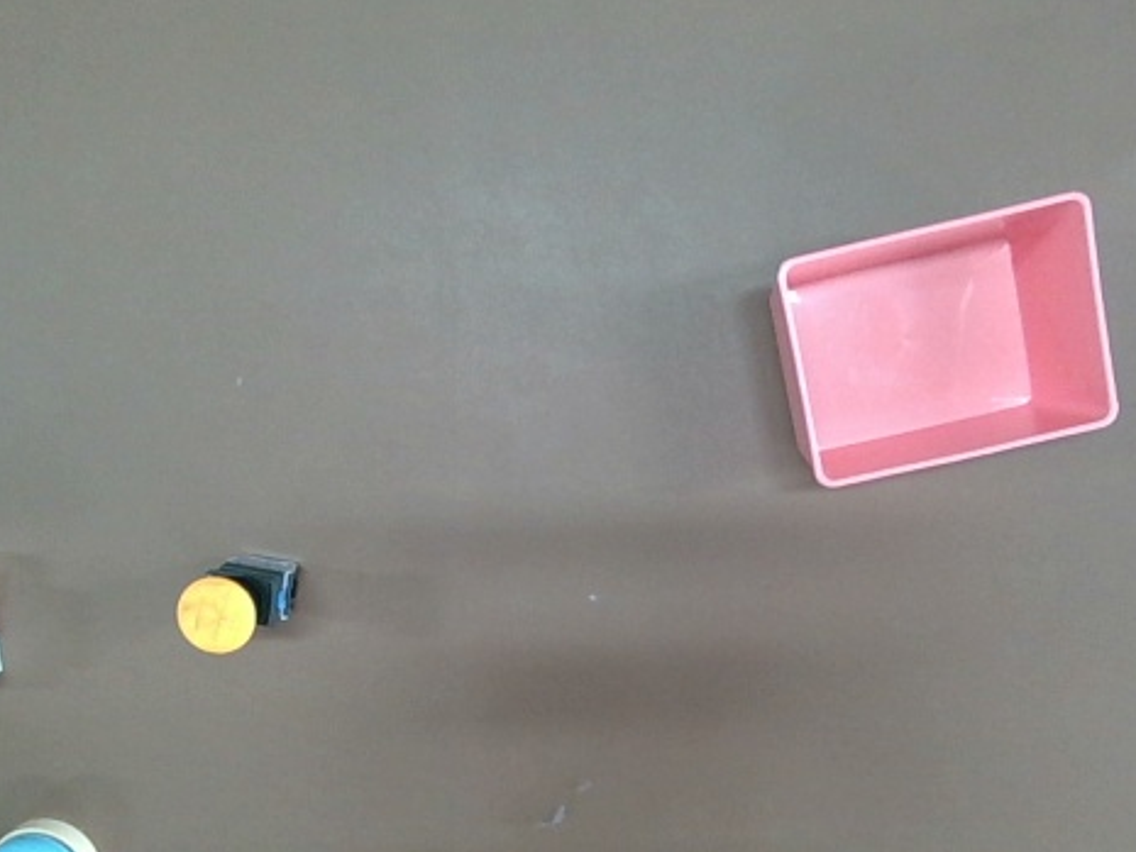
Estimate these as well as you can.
Q: How wide should I open the fingers to get around the yellow button? Roughly is fine.
A: 37 mm.
Q: Work out how far the yellow button is from the camera's viewpoint. Roughly is fine.
A: 464 mm.
